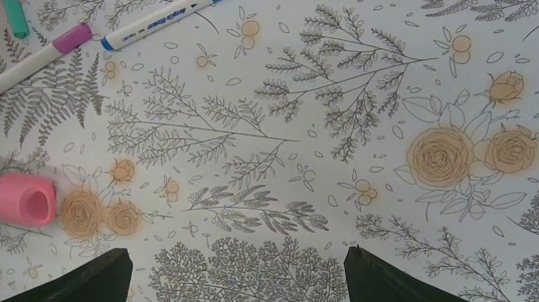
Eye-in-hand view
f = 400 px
forward TCP travel left to the purple-capped pen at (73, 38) = 222 millimetres
fingertip-to-teal cap at (13, 8) distance = 318 millimetres
the purple-capped pen lateral position vs fingertips = Left 133 millimetres
